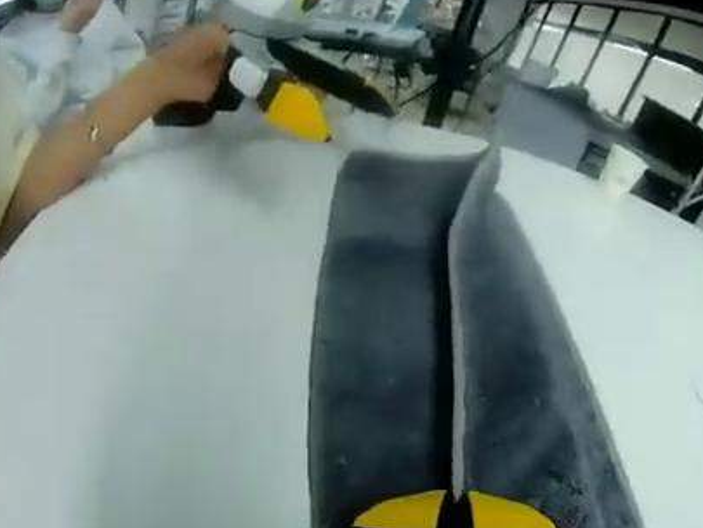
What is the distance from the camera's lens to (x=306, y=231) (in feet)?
0.83

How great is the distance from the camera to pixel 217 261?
0.22 meters

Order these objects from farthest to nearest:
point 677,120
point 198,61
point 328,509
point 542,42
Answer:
point 542,42
point 677,120
point 198,61
point 328,509

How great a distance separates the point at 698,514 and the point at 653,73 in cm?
451.1

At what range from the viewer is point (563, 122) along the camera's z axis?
181.1cm

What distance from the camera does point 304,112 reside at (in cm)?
21.6

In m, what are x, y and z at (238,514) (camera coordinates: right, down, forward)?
(-0.048, 0.088, 0.109)

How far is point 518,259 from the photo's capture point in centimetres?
26.1

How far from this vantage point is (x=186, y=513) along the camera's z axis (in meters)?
0.10

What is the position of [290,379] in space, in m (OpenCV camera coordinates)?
(-0.029, 0.051, 0.161)

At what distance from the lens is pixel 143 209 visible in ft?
0.84

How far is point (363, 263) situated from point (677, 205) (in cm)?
263.3

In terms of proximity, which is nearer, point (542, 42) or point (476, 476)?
point (476, 476)

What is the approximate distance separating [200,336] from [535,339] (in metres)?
0.18

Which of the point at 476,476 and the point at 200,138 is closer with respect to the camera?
the point at 476,476

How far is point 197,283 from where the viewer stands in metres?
0.20

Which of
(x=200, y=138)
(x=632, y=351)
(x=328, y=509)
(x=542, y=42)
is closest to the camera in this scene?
(x=328, y=509)

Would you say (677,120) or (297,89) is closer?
(297,89)

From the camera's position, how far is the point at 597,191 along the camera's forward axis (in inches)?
19.60

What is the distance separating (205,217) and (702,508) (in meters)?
0.38

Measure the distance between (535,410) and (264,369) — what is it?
128 millimetres

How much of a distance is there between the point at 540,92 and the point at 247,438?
2.63 m

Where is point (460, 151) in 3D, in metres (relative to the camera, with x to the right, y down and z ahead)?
(0.138, -0.153, 0.461)
